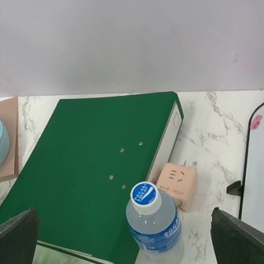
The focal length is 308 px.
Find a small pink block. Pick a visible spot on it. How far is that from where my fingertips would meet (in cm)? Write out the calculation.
Where the fingertips would meet: pixel (123, 217), depth: about 14.9 cm
Small pink block: pixel (178, 185), depth: about 48.0 cm
Forward = object depth - fingertip depth = 48.0 - 14.9 = 33.1 cm
Right of the fingertips: about 8.2 cm
Down from the fingertips: about -0.5 cm
Distance = sqrt(forward^2 + right^2 + down^2) = sqrt(33.1^2 + 8.2^2 + (-0.5)^2) = 34.1 cm
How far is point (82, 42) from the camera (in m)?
0.571
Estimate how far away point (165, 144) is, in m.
0.529
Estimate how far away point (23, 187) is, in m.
0.588
